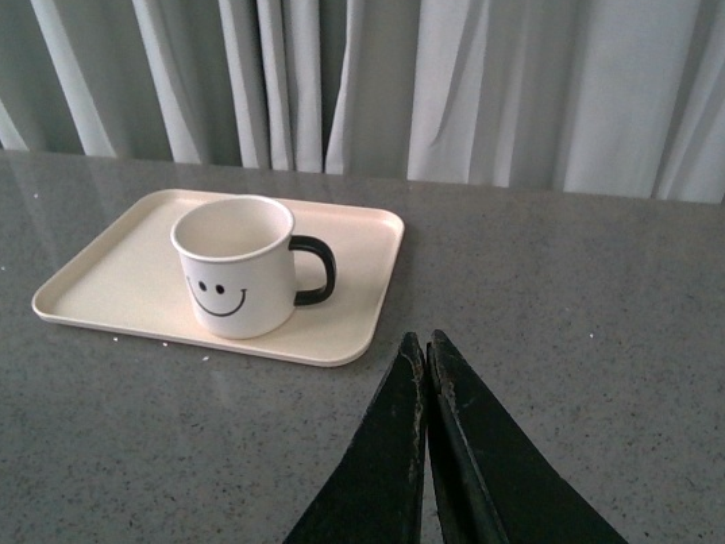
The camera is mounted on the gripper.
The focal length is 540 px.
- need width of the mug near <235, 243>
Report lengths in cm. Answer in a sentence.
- In reality, the mug near <235, 243> is 10.9 centimeters wide.
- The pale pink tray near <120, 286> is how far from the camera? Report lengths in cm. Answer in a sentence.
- The distance between the lens and the pale pink tray near <120, 286> is 50.2 centimeters.
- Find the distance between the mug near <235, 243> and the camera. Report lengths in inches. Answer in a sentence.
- The distance between the lens and the mug near <235, 243> is 18.9 inches.
